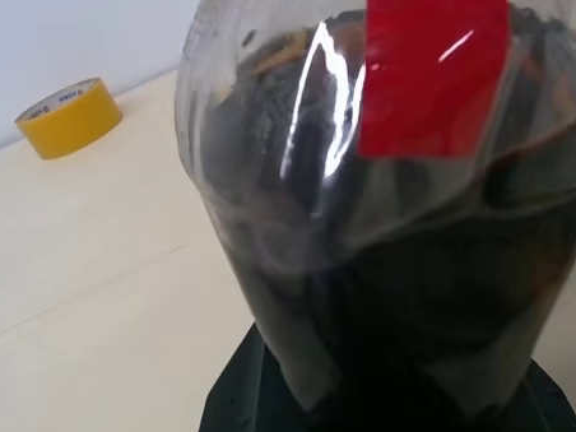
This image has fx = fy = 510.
estimated depth of pixel <52, 325> ... 26.2 cm.
estimated depth of pixel <29, 344> ... 25.5 cm.
estimated depth of pixel <84, 159> ... 46.8 cm.
estimated depth of pixel <269, 400> ... 6.5 cm.
estimated depth of pixel <525, 389> ... 6.7 cm.
estimated depth of pixel <72, 124> ... 48.4 cm.
